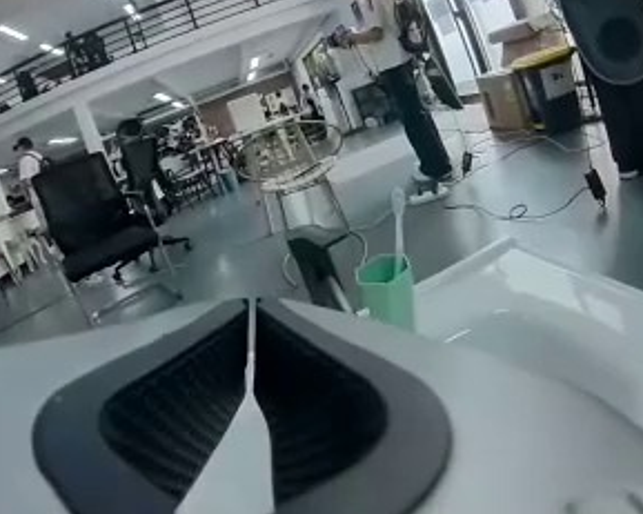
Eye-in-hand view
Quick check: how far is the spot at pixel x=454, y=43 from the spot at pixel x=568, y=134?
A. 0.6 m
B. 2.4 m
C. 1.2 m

B.

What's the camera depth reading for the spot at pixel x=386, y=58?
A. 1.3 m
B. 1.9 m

B.

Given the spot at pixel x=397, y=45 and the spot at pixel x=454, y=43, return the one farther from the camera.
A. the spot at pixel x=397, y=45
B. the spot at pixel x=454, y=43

B.

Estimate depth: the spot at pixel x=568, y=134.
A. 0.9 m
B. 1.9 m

B.

